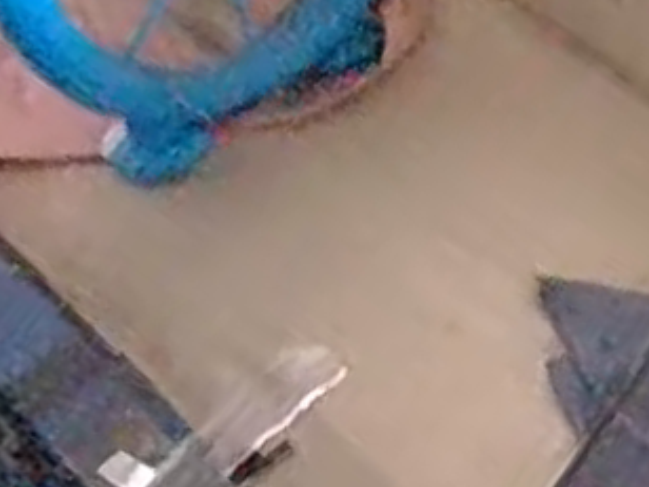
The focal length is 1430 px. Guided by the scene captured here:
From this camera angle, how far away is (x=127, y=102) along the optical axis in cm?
73.0

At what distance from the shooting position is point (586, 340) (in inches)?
25.13

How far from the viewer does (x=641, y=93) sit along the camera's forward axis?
73.8 centimetres

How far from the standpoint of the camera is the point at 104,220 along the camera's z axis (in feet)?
2.46

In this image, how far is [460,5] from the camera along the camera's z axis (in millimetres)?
783

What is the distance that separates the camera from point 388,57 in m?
0.77

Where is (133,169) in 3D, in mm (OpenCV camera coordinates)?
(-97, -38, 748)

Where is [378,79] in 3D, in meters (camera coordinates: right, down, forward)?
(0.029, -0.089, 0.769)

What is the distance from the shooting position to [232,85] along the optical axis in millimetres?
755

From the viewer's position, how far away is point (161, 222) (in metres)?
0.75

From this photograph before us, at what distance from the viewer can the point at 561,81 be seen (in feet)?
2.48

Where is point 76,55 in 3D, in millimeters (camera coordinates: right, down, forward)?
(-117, -90, 696)
